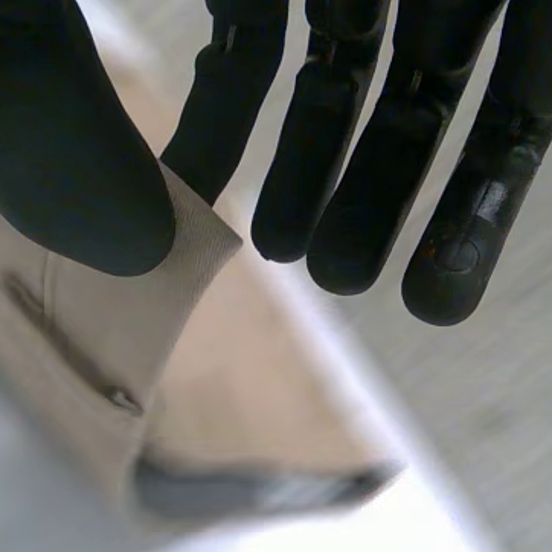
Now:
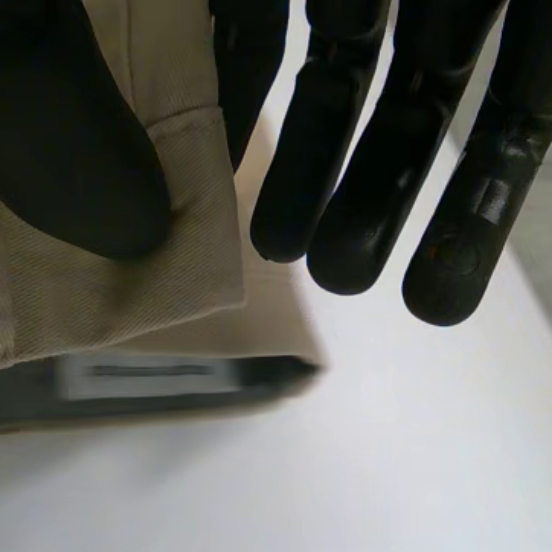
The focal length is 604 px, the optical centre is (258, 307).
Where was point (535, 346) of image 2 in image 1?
out of view
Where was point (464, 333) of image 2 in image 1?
out of view
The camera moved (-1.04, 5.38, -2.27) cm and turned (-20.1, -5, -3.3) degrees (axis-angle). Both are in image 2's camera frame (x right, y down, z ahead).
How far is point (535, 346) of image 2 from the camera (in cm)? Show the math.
Match in image 1: out of view, so can't triangulate
Depth by eye ≈ 51.4 cm
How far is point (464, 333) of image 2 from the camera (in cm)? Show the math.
Match in image 1: out of view, so can't triangulate
Depth by eye ≈ 42.3 cm
